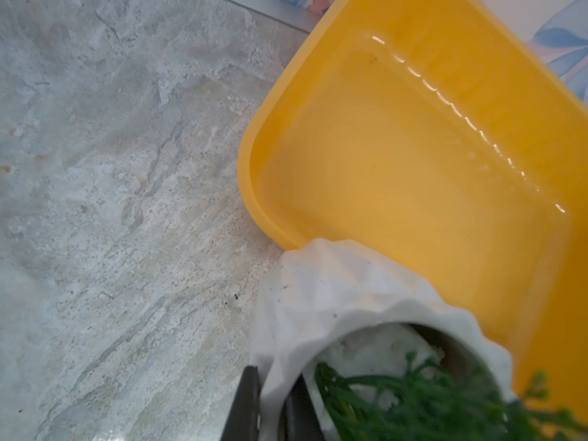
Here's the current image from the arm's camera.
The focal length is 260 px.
The distance between the lens and pixel (250, 388) is 7.8 centimetres.
Taking depth into account, pixel (6, 328) and pixel (215, 167) are 19.8 centimetres apart.
Of the two, pixel (441, 84) and pixel (215, 167), the farther is pixel (441, 84).
Of pixel (6, 328) and pixel (452, 63), the camera is closer to pixel (6, 328).
From the viewpoint of this photo, pixel (25, 108) is 19.5 centimetres away.
The estimated distance from pixel (452, 63) to pixel (441, 84) is 2.1 centimetres.
